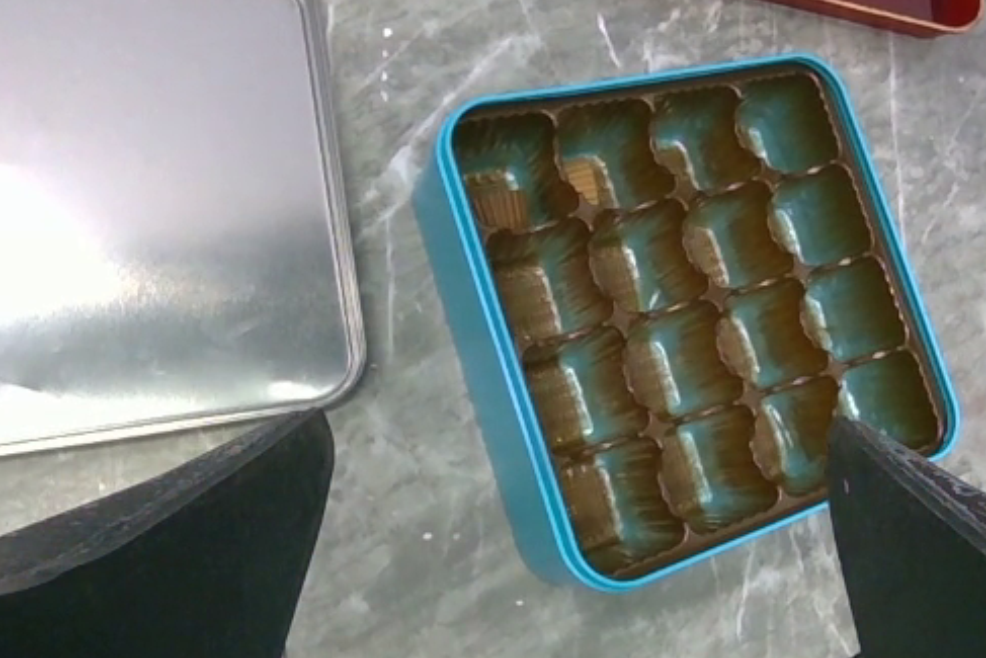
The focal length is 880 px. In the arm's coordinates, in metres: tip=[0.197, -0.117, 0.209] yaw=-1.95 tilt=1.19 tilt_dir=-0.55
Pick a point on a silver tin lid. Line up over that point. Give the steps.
Silver tin lid: at (53, 262)
Going straight down, the gripper lands at: (387, 512)
Offset right in the picture ≈ -0.123 m
Offset up in the picture ≈ 0.081 m
Picture right, in the arm's axes = (cos(yaw), sin(yaw)) = (cos(-1.95), sin(-1.95)) = (-0.370, -0.929)
Picture up, in the arm's axes = (-sin(yaw), cos(yaw)) = (0.929, -0.370)
Move = offset right × picture right + offset up × picture up = -0.123 × (-0.370, -0.929) + 0.081 × (0.929, -0.370) = (0.121, 0.084) m
Goal = tip + move = (0.197, -0.117) + (0.121, 0.084) = (0.318, -0.033) m
Length of the move = √(0.121² + 0.084²) = 0.147 m
Lined up before moving (within 0.02 m)? 0.147 ≥ 0.02, so no
